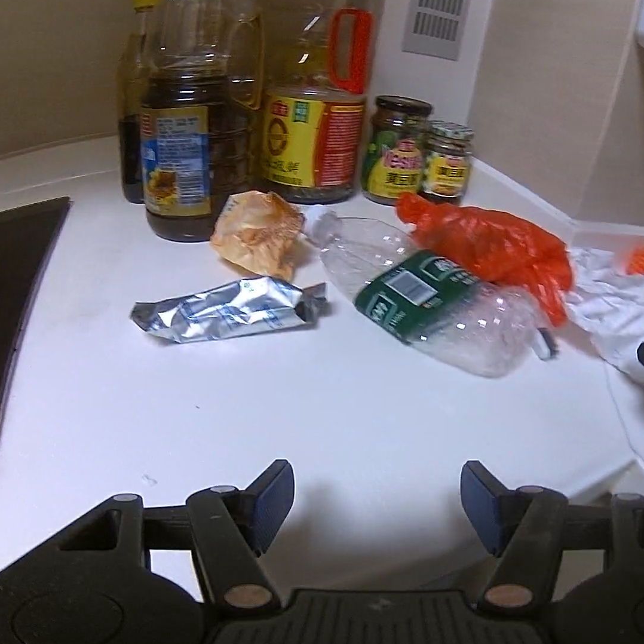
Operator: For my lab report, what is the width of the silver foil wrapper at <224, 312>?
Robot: The silver foil wrapper at <224, 312> has a width of 3.6 centimetres.
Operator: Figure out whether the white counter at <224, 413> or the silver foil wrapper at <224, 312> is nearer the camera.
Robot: Between the silver foil wrapper at <224, 312> and the white counter at <224, 413>, the one that comes first in depth is the white counter.
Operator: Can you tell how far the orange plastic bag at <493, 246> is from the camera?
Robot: From where the picture was taken, the orange plastic bag at <493, 246> is about 33.3 centimetres away.
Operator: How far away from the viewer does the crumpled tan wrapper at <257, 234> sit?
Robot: In camera coordinates, the crumpled tan wrapper at <257, 234> has a depth of 32.3 centimetres.
